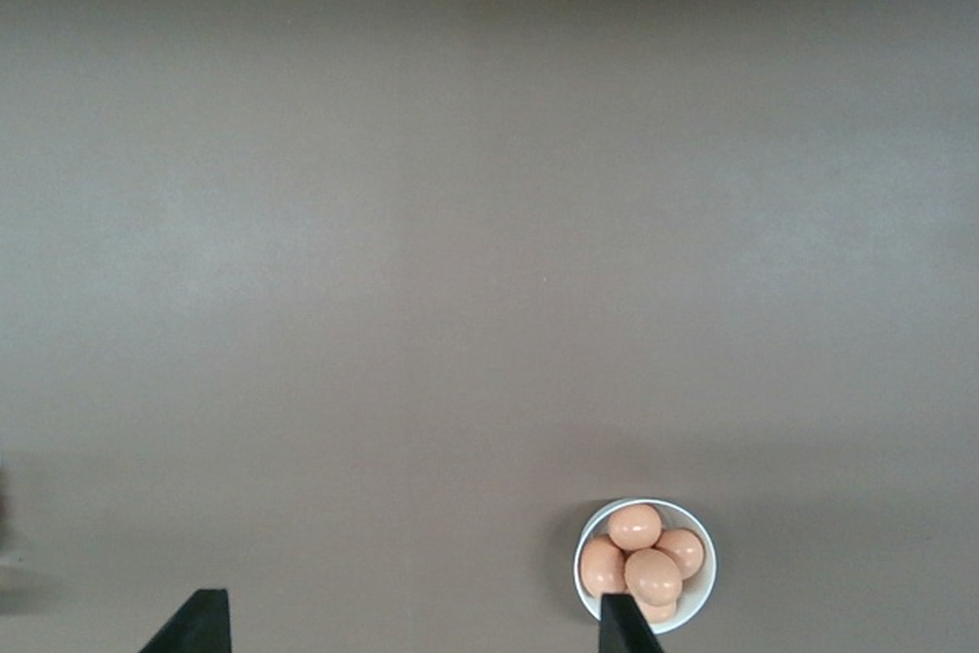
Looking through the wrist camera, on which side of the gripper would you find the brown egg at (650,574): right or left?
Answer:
right
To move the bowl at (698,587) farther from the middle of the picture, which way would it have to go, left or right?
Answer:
right
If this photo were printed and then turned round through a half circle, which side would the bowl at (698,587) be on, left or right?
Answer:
left
